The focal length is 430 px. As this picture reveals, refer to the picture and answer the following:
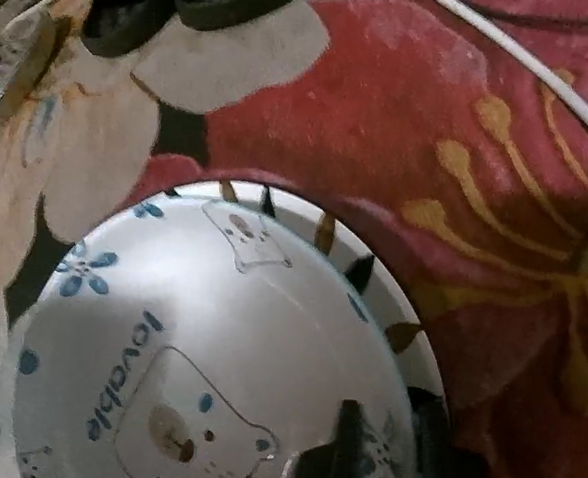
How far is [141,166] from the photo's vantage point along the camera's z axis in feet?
0.789

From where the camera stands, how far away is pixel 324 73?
0.709 feet

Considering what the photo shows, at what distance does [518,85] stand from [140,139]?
0.212 m

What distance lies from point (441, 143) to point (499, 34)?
75mm

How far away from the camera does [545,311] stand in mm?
139

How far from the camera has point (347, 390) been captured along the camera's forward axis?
5.07 inches

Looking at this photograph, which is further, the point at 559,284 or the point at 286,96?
the point at 286,96

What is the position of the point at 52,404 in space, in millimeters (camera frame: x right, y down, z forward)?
(-122, 71, 172)

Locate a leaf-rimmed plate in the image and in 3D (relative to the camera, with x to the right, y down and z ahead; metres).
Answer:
[386, 304], at (0.029, 0.021, 0.132)

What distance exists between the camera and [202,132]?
0.230 metres

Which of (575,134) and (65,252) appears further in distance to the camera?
(65,252)

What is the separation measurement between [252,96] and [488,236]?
0.145 metres

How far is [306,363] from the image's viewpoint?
0.143m

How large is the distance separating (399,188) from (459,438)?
10.6cm

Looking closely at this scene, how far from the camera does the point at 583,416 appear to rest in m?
0.120

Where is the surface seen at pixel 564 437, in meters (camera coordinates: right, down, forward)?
(0.098, 0.071, 0.121)

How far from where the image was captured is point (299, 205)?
0.501ft

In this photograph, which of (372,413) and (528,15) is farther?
(528,15)
